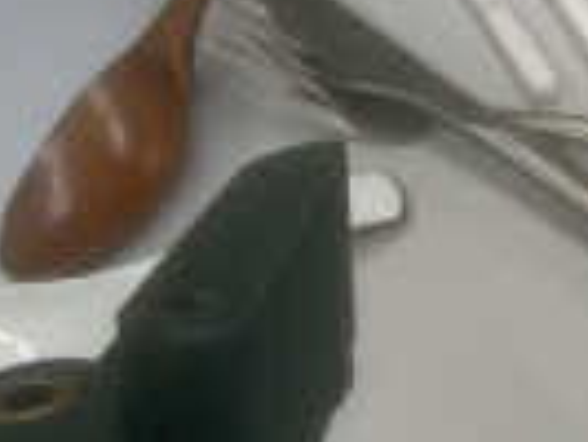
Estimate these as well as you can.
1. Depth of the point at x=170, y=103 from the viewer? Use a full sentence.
Measured from the camera, the point at x=170, y=103 is 25.4 cm away.
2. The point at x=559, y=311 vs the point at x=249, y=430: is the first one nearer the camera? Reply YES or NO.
NO
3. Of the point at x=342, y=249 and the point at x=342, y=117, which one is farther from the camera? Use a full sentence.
Of the point at x=342, y=117 and the point at x=342, y=249, the one farther from the camera is the point at x=342, y=117.
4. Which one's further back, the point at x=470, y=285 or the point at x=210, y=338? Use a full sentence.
Seen from the camera, of the point at x=470, y=285 and the point at x=210, y=338 the further one is the point at x=470, y=285.
